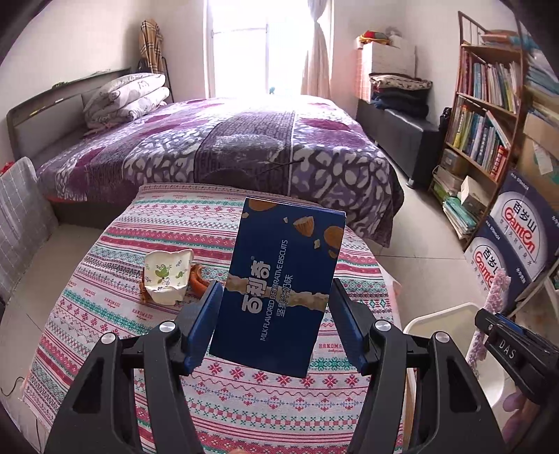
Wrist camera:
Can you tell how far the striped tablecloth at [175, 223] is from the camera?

approximately 0.410m

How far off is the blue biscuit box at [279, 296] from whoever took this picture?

approximately 0.102m

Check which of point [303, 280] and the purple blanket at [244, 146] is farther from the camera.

the purple blanket at [244, 146]

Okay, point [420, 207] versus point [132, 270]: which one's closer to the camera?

point [132, 270]

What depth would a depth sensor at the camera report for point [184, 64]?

approximately 1.853m

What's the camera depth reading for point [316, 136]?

approximately 0.603m

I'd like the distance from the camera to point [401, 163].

approximately 1.176m

